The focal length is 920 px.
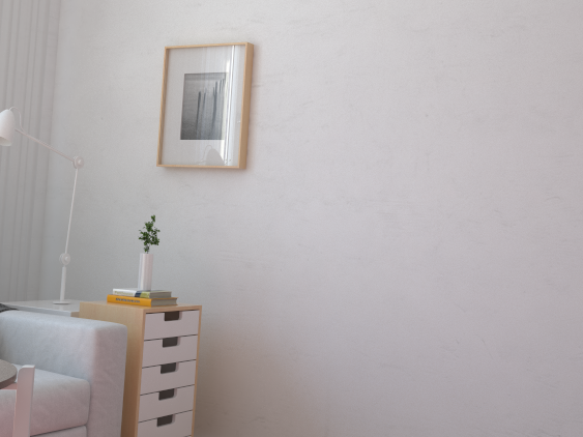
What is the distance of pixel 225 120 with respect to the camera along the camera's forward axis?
12.6ft

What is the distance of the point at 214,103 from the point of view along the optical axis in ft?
12.7

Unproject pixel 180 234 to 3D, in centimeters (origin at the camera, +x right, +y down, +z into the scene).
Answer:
(-47, 7, 398)

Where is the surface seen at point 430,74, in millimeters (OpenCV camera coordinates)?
(522, -544, 3418)

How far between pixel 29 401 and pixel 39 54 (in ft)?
9.44

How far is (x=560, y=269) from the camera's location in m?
3.14

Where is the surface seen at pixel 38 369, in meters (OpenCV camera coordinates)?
(-0.85, 0.51, 3.19)

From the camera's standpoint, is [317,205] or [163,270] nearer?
[317,205]

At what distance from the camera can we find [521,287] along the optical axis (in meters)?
3.20

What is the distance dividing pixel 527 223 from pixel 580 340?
1.45 feet

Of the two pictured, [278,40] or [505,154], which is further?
[278,40]

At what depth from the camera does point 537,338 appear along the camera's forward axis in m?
3.17

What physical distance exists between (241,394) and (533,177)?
1.48 metres

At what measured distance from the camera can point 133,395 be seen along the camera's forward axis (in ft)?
10.9

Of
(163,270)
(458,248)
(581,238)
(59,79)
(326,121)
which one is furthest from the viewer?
(59,79)

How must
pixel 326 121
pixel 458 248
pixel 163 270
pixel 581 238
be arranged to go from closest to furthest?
pixel 581 238 < pixel 458 248 < pixel 326 121 < pixel 163 270

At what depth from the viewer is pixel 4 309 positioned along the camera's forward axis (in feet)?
11.1

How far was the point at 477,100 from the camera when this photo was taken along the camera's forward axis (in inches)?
131

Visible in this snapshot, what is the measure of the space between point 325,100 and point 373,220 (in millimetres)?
524

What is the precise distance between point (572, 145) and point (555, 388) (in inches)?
33.2

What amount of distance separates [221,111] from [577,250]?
5.17 ft

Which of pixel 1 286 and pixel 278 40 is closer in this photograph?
pixel 278 40

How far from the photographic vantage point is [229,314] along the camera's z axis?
3.83 metres
